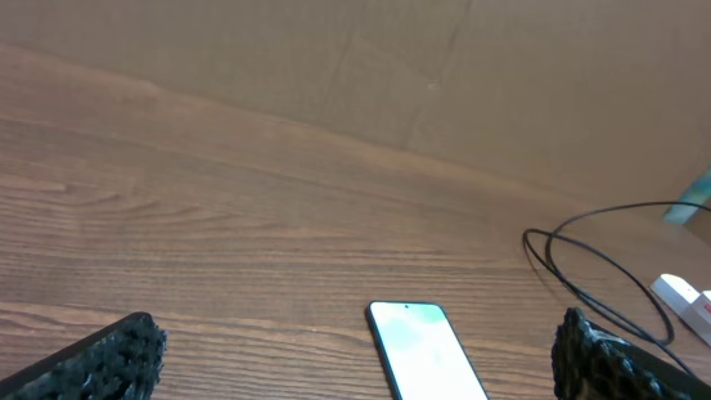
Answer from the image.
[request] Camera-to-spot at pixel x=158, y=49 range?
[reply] 0.54 m.
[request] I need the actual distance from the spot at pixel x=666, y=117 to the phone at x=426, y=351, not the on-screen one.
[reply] 0.73 m.
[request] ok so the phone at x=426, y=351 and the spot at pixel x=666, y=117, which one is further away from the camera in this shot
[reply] The spot at pixel x=666, y=117.
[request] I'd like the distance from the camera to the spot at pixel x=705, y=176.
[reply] 0.90 m.
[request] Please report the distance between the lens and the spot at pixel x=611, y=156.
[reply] 0.79 m.
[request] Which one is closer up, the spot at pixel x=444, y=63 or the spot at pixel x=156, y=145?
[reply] The spot at pixel x=156, y=145.
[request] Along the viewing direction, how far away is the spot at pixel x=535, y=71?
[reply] 0.66 m.
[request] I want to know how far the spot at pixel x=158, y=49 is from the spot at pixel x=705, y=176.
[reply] 1.10 m.
